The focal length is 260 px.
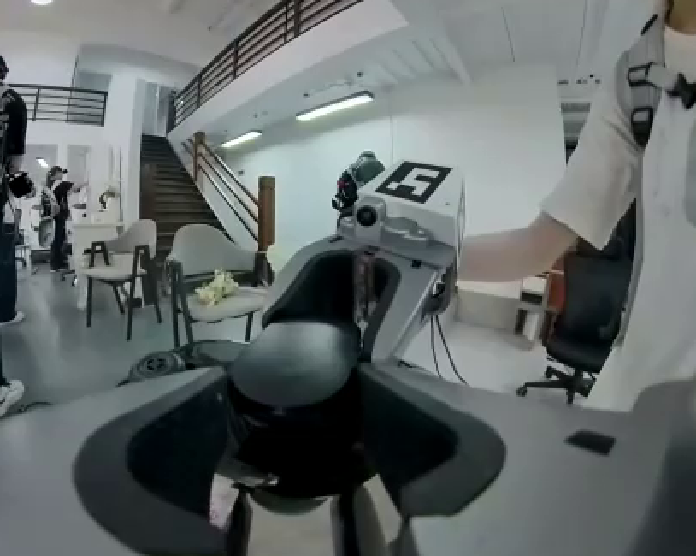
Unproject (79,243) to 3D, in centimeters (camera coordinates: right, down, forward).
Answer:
(-214.6, -21.6, 138.1)

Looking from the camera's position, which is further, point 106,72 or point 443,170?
point 106,72

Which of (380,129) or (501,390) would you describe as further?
(380,129)

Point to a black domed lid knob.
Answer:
(291, 365)

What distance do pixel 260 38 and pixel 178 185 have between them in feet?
8.43

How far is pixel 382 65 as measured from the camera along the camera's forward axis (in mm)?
2371

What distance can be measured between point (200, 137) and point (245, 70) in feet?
5.24

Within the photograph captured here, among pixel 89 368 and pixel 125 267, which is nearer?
pixel 89 368

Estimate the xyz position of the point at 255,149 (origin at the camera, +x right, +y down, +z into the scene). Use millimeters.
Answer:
(-1696, -2455, 4309)

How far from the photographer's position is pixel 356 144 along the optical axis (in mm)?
3261

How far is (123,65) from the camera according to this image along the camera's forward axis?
304.4cm

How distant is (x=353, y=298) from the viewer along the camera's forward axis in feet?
0.73

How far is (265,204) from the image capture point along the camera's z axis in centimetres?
267.3

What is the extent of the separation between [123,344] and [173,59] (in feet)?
20.37

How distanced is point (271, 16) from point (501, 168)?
3.44 m

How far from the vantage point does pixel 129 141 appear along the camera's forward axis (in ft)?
4.71

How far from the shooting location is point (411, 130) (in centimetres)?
286.7

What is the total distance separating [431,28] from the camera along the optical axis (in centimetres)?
148.5
